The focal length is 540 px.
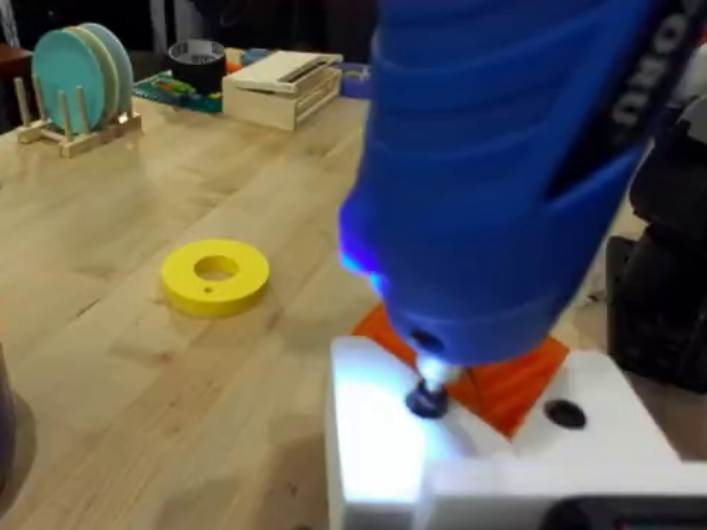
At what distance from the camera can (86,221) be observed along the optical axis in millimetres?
497

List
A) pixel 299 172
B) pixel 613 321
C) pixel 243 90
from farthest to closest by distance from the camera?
pixel 243 90
pixel 299 172
pixel 613 321

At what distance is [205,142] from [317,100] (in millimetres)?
204

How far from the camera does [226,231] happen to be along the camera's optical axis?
0.51 metres

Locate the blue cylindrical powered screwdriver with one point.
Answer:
(505, 162)

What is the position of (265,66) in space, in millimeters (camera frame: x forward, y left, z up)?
(774, 128, 288)

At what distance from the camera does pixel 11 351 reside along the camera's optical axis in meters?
0.36

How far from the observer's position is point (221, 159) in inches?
25.25

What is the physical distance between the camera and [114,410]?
1.077 ft

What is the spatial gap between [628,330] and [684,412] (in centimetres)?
7.0

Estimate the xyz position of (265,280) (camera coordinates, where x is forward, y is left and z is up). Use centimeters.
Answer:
(43.5, 7.2, -1.3)

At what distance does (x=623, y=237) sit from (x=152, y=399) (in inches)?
19.15

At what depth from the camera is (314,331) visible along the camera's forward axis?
1.346 feet

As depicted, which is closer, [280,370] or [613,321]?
[280,370]

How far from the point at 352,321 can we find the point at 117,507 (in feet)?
0.69

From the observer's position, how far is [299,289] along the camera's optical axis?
1.480 feet

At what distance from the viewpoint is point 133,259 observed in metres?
0.46

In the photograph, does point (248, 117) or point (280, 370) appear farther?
point (248, 117)
